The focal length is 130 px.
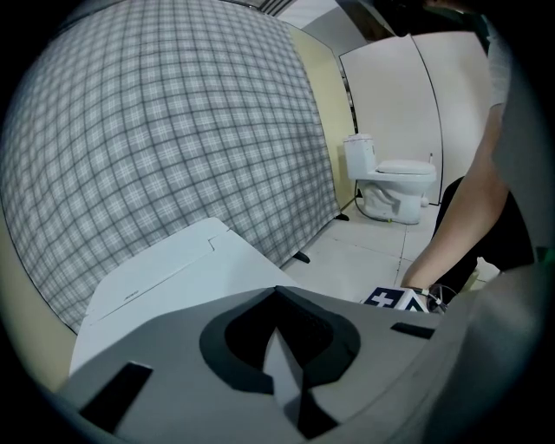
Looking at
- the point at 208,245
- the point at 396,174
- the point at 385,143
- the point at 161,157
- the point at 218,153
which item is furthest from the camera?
the point at 385,143

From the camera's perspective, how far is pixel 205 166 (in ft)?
1.294

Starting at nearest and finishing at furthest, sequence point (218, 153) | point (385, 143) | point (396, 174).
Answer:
point (218, 153) → point (396, 174) → point (385, 143)

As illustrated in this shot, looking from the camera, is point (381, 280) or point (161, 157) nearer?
point (161, 157)

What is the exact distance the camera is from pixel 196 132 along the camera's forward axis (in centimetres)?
34.8

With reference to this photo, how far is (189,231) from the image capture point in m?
0.298

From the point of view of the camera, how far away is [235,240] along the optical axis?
8.44 inches

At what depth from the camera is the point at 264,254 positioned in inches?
24.39

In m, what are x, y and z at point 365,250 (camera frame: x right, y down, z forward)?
(0.524, 0.176, 0.688)

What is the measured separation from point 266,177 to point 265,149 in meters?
0.124

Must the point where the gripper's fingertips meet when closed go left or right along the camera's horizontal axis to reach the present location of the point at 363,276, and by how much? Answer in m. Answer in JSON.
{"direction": "right", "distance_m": 0.417}

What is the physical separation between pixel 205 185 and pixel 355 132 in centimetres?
162.7

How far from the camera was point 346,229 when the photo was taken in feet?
3.009

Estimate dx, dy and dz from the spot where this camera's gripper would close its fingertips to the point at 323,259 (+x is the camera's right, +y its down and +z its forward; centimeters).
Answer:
(26.2, 17.8, 62.8)

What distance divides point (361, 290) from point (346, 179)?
0.969m

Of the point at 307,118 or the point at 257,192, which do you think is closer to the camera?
the point at 257,192

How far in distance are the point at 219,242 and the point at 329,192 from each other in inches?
35.15

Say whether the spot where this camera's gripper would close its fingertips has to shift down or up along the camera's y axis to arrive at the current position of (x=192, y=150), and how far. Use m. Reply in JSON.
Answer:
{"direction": "up", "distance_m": 0.284}

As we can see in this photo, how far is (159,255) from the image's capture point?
0.220m

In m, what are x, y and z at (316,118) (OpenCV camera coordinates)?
(0.253, -0.674, 0.715)

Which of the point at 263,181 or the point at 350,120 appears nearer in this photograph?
the point at 263,181

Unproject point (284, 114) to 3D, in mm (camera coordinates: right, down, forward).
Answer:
(33, -537, 558)

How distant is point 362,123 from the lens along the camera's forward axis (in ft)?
3.555

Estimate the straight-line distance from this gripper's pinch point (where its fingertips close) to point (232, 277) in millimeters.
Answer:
72

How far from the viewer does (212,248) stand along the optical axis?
0.679ft

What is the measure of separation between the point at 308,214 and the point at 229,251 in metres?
0.661

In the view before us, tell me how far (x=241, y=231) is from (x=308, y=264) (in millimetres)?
446
